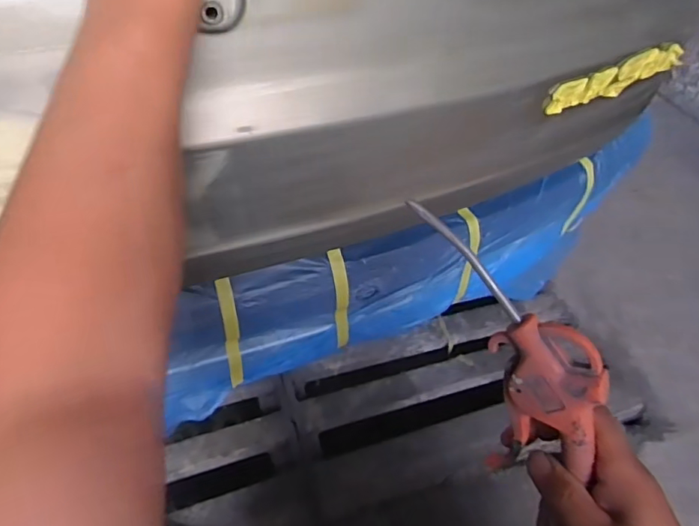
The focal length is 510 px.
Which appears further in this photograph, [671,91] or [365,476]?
[671,91]

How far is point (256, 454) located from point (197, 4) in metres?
0.953

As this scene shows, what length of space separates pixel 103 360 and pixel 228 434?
92.6 cm

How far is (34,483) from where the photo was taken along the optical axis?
188 millimetres

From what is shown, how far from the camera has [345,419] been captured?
3.765ft

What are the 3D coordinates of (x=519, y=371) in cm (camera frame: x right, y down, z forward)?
(10.3, 6.5, 31.2)

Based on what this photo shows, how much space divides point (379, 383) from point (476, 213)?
676 mm

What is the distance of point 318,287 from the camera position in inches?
21.11

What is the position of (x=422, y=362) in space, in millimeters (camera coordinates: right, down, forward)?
(188, 258, 1331)

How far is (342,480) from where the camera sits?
3.367 ft

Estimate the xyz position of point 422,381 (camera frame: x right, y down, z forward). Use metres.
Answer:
(0.168, 0.274, 1.193)

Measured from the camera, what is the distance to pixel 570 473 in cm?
32.2

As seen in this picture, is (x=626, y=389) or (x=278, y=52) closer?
(x=278, y=52)

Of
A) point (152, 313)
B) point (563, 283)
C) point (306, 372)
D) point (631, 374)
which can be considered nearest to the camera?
point (152, 313)

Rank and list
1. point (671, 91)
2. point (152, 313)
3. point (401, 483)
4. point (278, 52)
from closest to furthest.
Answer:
1. point (152, 313)
2. point (278, 52)
3. point (401, 483)
4. point (671, 91)

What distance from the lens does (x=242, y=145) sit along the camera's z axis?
0.363 metres

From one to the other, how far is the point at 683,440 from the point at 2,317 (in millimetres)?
1399

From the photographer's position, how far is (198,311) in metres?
0.507

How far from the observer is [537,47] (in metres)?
0.445

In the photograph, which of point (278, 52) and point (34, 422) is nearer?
point (34, 422)

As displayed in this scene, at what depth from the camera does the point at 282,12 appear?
0.333 metres

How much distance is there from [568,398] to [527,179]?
363 millimetres

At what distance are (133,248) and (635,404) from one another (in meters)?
1.365
